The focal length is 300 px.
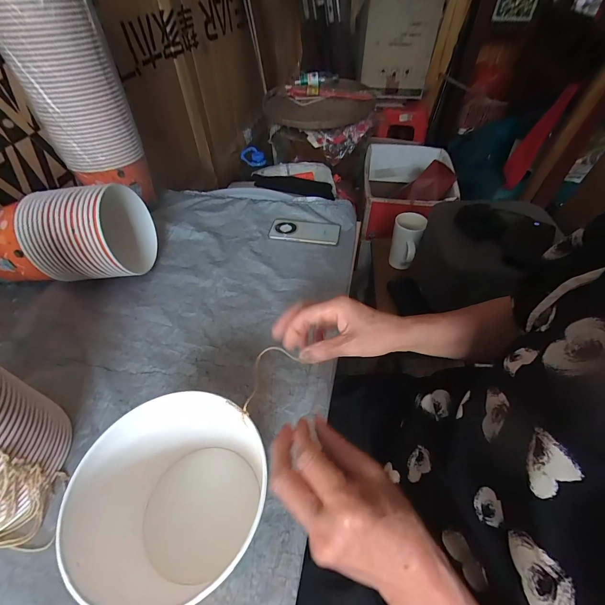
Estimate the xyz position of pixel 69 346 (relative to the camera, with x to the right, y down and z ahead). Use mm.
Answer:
(-383, 72, 499)

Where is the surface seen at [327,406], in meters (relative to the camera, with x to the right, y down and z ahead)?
(0.035, 0.148, 0.434)

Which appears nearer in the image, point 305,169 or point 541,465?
point 541,465

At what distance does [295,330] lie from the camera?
0.362m

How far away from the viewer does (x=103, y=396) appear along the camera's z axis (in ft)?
1.447

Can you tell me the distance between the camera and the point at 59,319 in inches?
21.05

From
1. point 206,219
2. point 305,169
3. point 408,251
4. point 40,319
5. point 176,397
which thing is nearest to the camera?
point 176,397

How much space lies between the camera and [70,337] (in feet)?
1.673

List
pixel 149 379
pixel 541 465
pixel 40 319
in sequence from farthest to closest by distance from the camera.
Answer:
pixel 40 319 > pixel 149 379 > pixel 541 465

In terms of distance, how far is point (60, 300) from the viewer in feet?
1.844

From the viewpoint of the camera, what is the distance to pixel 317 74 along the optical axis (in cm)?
150.4

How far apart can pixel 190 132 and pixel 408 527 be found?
3.984 ft

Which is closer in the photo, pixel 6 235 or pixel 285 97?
pixel 6 235

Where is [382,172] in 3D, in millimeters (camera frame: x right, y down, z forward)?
(428, -698, 1629)

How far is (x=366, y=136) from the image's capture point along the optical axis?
145.2 centimetres

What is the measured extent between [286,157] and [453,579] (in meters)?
1.507

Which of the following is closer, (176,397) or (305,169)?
(176,397)

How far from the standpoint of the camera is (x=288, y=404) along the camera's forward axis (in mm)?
440

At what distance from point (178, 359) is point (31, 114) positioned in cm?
57.7

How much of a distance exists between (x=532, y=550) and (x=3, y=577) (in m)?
0.491

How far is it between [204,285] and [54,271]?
0.818 feet

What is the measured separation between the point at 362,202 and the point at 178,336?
984 millimetres

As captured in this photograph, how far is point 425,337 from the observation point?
36.5 centimetres
